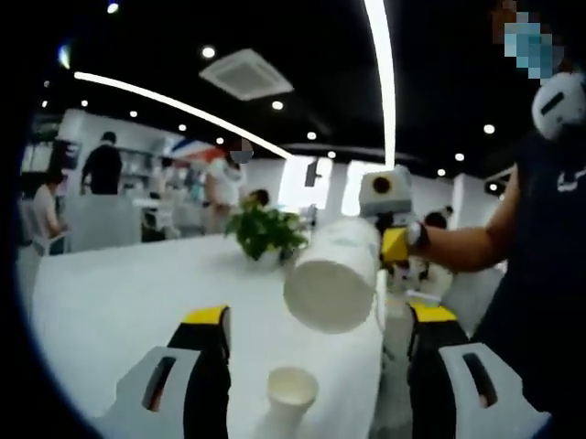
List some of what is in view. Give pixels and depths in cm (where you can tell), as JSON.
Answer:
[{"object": "table", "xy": [119, 292]}, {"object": "potted plant", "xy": [265, 232], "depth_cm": 78.3}]

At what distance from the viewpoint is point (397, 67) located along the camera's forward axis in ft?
5.219

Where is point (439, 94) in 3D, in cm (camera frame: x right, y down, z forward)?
(170.8, -177.4, 179.6)

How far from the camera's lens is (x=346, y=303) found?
0.346 feet

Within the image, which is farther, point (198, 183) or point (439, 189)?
point (439, 189)

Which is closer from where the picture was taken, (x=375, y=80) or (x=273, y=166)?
(x=375, y=80)

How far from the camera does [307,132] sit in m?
4.475

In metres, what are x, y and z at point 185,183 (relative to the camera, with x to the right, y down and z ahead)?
(-3.300, -1.075, 4.176)

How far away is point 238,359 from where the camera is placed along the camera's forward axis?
324 millimetres

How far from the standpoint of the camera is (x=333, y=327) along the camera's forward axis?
112 mm

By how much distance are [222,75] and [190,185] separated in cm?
344.7

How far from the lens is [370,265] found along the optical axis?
116 mm

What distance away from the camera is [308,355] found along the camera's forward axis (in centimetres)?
38.8

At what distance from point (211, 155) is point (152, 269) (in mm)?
5456

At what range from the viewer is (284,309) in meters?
0.581

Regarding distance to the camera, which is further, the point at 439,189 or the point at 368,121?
the point at 439,189

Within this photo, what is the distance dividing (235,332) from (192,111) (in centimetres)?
395.2

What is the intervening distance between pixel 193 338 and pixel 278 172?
668.6 centimetres
